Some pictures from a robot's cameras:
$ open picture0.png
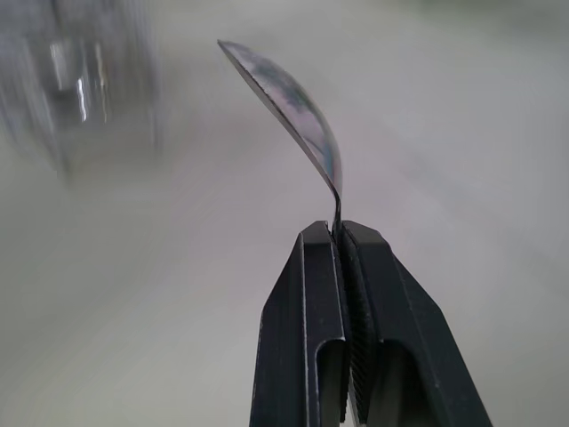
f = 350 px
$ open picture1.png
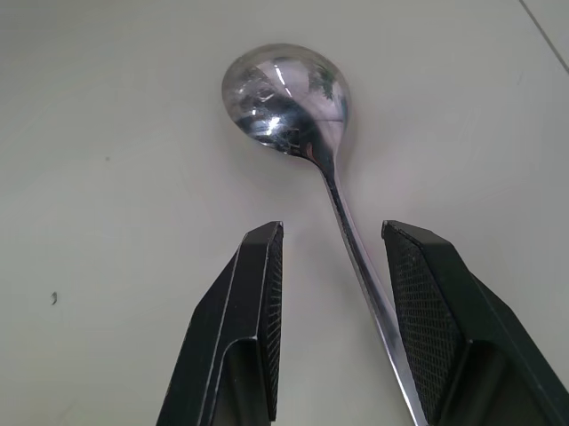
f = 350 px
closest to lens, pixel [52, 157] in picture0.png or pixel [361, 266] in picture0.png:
Pixel [361, 266] in picture0.png
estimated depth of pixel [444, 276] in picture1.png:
6.7 cm
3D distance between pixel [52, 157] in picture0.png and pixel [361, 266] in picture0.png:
20.9 cm
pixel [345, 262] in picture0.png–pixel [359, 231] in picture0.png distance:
1.0 cm
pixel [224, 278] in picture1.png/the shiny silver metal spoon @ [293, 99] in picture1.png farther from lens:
The shiny silver metal spoon @ [293, 99] in picture1.png
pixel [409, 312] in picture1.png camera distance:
8.0 cm
